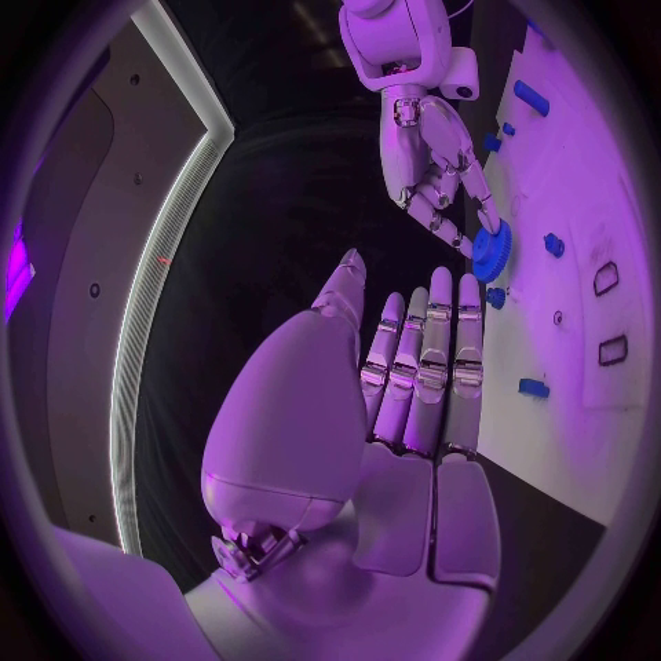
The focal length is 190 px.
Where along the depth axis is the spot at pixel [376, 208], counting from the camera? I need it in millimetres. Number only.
611
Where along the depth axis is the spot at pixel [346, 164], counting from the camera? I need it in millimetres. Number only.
699
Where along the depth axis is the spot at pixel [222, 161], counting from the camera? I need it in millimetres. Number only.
1043
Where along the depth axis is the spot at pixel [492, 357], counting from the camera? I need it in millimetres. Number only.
196
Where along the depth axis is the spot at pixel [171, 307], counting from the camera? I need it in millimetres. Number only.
789
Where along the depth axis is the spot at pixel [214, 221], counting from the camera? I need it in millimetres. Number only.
850
